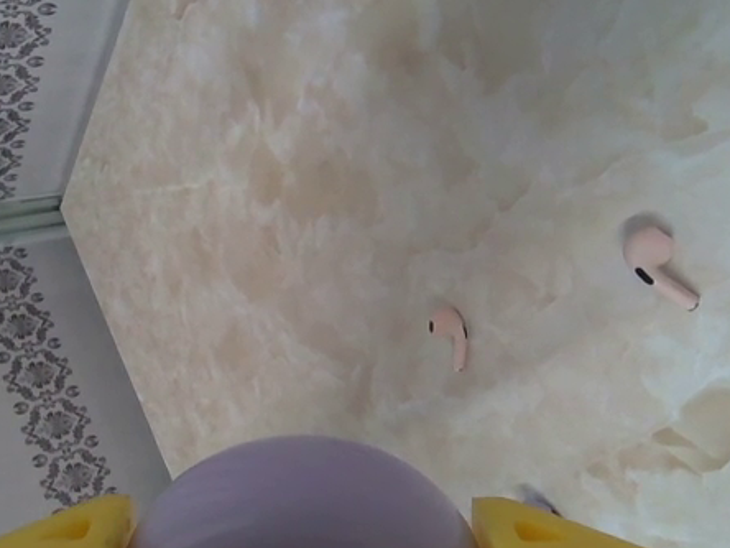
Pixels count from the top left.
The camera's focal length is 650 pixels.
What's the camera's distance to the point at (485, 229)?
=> Around 30.0 cm
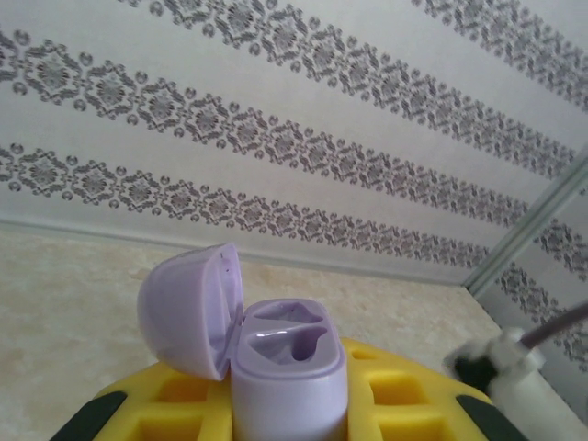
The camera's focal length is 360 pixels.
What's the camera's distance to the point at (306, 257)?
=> Around 70.6 cm
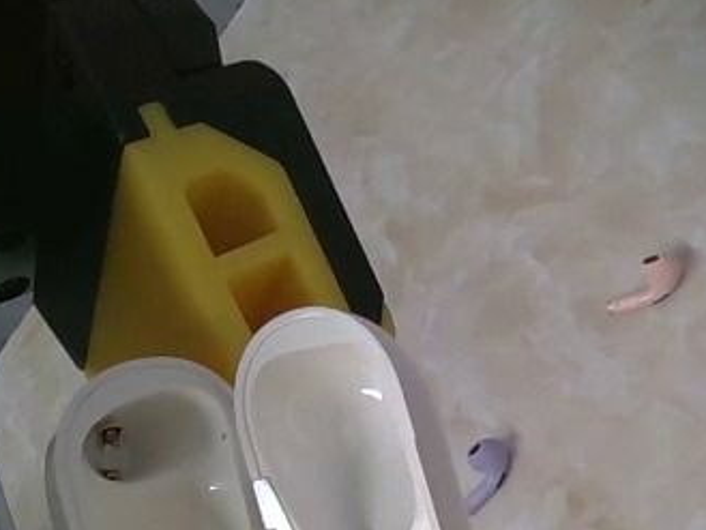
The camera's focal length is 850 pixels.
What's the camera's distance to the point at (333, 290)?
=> Around 11.4 cm
